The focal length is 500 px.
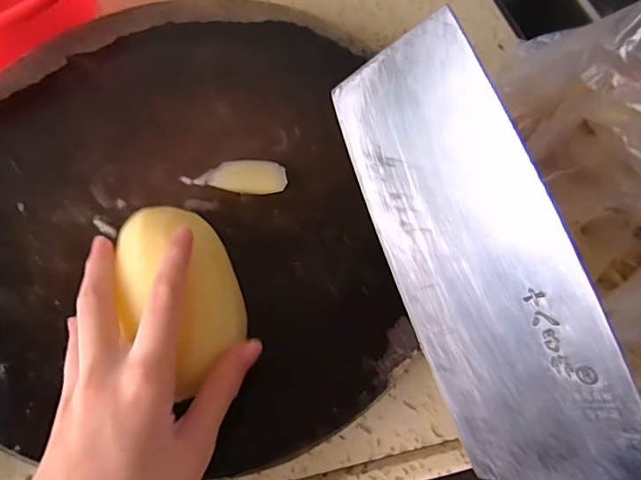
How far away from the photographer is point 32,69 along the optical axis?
0.34m

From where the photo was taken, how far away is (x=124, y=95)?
34.1cm

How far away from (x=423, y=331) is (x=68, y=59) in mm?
308

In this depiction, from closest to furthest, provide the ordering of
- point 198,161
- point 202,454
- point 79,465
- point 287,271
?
point 79,465 < point 202,454 < point 287,271 < point 198,161

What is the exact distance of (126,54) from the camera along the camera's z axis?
35.6 cm

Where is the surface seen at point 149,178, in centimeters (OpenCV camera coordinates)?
(-10.8, -3.9, 30.9)

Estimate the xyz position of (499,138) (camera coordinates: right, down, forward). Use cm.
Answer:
(7.1, -4.0, 20.1)

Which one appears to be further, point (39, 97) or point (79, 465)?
point (39, 97)

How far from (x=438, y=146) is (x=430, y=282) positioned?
0.07 metres

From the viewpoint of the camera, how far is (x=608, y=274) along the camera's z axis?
0.32 metres

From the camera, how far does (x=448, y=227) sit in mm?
230

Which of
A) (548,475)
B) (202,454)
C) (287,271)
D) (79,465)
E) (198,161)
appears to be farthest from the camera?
(198,161)

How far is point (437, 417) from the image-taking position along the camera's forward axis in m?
0.29

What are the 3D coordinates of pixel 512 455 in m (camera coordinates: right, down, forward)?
(0.091, 0.102, 0.245)

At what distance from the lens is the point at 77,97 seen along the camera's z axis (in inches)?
13.27

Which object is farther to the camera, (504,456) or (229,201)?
(229,201)

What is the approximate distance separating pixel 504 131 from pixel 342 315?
0.414 ft

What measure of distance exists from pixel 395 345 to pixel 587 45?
0.20 m

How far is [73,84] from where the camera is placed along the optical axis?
1.120 feet

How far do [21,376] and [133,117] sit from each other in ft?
0.58

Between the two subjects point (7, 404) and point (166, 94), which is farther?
point (166, 94)

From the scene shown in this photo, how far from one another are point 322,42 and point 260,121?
0.09 meters

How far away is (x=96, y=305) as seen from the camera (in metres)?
0.22
